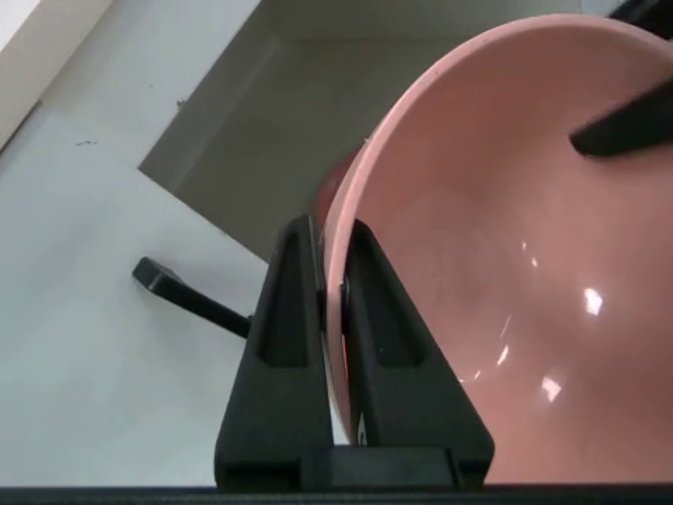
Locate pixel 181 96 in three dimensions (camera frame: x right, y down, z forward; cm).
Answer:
(-7.5, -7.5, 21.6)

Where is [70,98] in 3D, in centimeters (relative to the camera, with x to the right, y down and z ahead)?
(-11.2, -6.5, 18.6)

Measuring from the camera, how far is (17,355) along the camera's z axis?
204mm

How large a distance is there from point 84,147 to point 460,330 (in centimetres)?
17.6

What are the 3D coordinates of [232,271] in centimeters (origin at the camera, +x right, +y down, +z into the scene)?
(-6.2, 1.1, 26.7)

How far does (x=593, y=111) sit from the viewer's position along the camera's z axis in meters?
0.16

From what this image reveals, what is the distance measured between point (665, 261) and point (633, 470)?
2.82 inches

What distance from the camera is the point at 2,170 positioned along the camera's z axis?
176 millimetres

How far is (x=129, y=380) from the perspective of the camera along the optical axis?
247 mm

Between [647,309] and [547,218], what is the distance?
4.7 centimetres

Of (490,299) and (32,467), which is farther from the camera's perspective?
(32,467)

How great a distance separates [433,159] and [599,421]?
0.11m

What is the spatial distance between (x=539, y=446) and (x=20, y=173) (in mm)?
226

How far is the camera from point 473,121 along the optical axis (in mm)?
151

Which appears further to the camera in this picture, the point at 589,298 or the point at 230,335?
the point at 230,335

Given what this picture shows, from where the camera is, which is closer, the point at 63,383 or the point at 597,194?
the point at 597,194

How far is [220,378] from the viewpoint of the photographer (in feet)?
0.95

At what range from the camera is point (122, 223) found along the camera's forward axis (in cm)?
21.7

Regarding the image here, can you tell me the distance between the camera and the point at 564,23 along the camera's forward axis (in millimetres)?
125

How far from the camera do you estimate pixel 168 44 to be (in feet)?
0.68

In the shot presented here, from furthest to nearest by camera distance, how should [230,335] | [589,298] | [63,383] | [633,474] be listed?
[230,335] > [63,383] > [589,298] > [633,474]

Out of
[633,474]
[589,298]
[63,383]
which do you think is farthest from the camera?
[63,383]

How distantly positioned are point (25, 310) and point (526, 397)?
0.708ft
